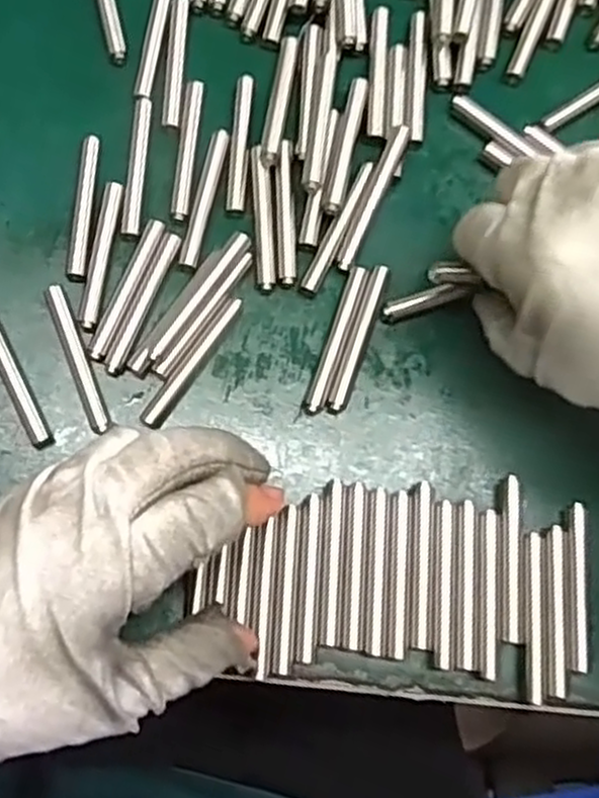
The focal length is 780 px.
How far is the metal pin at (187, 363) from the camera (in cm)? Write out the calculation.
Endpoints: (236, 298), (147, 426)
Actual span: about 5.9 cm
Span in pixels = sqrt((236 - 147)^2 + (426 - 298)^2) = 156 px
Distance = focal length * actual span / span in pixels = 780 * 5.9 / 156 = 29.5 cm
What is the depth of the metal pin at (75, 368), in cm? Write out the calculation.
Endpoints: (51, 285), (103, 433)
Actual span: about 5.8 cm
Span in pixels = sqrt((103 - 51)^2 + (433 - 285)^2) = 157 px
Distance = focal length * actual span / span in pixels = 780 * 5.8 / 157 = 28.8 cm
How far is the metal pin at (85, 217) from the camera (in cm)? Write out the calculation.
Endpoints: (91, 135), (75, 281)
Actual span: about 5.7 cm
Span in pixels = sqrt((91 - 75)^2 + (281 - 135)^2) = 147 px
Distance = focal length * actual span / span in pixels = 780 * 5.7 / 147 = 30.2 cm
